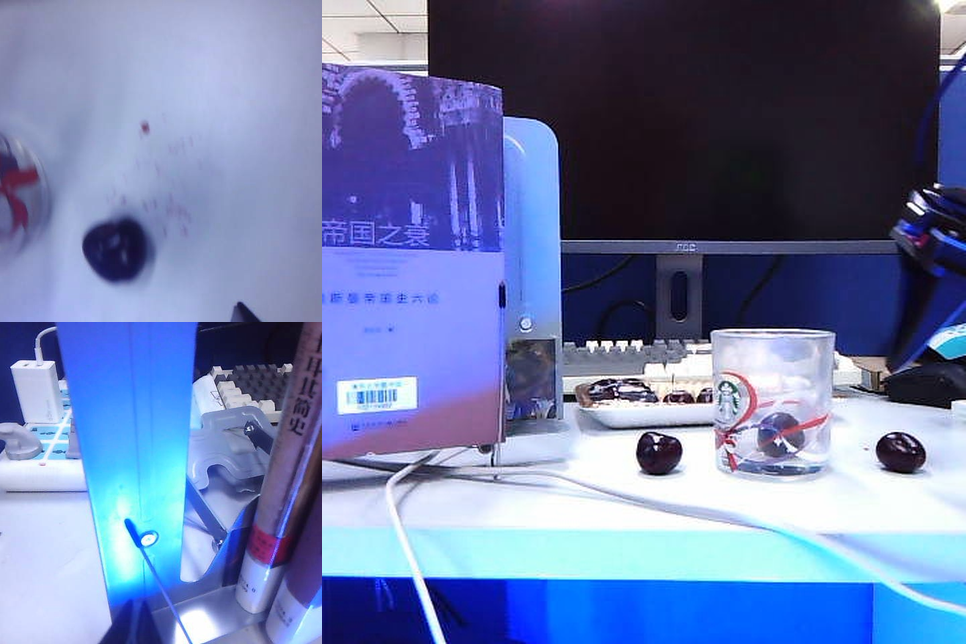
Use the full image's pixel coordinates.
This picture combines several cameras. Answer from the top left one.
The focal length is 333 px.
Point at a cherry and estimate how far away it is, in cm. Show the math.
Location: (117, 249)
Opposite edges: (92, 267), (144, 232)
Size in the image = sqrt((144 - 92)^2 + (267 - 232)^2) = 63 px
Physical size: about 2.9 cm
Distance = focal length * physical size / size in the image = 333 * 2.9 / 63 = 15.3 cm
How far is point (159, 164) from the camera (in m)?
0.163
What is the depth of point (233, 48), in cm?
15.5
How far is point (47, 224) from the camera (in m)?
0.181
